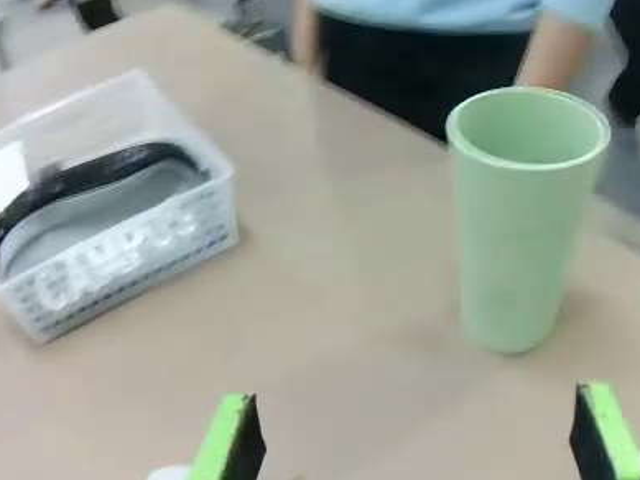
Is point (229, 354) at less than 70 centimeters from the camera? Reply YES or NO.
YES.
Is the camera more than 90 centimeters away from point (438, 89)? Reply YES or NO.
NO.
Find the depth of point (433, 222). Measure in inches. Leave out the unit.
19.5
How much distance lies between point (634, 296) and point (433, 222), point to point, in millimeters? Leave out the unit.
179
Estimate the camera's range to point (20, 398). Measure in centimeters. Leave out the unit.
40.9
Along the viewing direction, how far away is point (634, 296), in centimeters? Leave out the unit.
39.7
